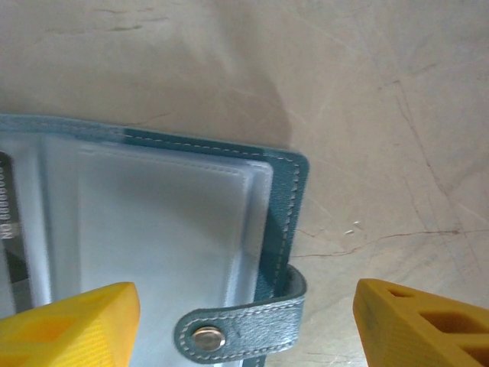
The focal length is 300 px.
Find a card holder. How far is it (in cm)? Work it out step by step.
Pixel: (187, 218)
Opposite edges: (16, 238), (289, 249)
Span in the image = sqrt((289 - 16)**2 + (249 - 238)**2) = 273 px
True span ~ 9.1 cm
Depth = focal length * true span / span in the image = 300 * 9.1 / 273 = 10.0 cm
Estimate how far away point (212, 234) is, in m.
0.107
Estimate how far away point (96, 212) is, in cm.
10.5
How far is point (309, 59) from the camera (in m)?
0.087
